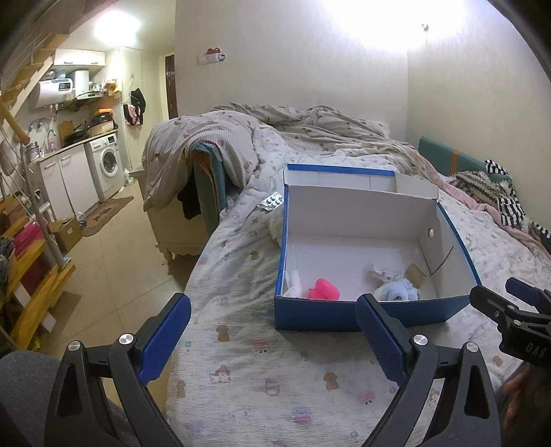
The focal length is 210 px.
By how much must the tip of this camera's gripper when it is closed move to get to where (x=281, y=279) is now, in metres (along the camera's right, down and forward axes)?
(0.010, 0.020, 0.124)

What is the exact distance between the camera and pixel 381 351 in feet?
0.236

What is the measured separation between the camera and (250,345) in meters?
0.287

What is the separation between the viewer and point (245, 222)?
57.8 centimetres

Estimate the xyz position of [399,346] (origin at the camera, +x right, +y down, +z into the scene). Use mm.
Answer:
(48, 42, 61)

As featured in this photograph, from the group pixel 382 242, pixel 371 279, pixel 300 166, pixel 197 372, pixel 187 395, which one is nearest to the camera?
pixel 187 395

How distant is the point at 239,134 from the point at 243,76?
1.131 m

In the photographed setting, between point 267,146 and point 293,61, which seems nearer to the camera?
point 267,146

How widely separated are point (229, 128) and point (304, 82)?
4.014ft

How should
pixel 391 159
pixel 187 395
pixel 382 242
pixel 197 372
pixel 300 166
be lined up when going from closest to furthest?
pixel 187 395, pixel 197 372, pixel 382 242, pixel 300 166, pixel 391 159

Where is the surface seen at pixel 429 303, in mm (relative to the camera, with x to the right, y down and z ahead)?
(212, 95, 219)

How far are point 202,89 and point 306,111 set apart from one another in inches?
35.63

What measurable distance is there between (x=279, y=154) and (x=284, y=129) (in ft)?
2.318

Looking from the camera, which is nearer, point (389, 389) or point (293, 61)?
point (389, 389)

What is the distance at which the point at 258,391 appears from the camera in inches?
8.92

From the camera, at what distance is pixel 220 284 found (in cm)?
39.0

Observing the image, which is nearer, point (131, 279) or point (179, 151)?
point (179, 151)

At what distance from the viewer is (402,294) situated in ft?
0.893

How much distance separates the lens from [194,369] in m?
0.240

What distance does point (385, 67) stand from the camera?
1.282 metres

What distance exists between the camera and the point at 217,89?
4.734 feet

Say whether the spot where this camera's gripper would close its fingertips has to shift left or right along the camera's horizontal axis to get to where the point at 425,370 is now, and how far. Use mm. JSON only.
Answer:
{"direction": "right", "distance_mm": 51}

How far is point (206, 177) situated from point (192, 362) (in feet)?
1.701

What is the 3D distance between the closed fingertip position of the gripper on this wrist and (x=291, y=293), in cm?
22.8

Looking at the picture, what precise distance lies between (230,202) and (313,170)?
295mm

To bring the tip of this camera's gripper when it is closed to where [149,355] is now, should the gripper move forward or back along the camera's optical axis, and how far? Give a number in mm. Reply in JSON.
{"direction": "back", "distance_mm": 69}

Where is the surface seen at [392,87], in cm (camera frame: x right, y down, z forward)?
(110.4, -136.6, 138.5)
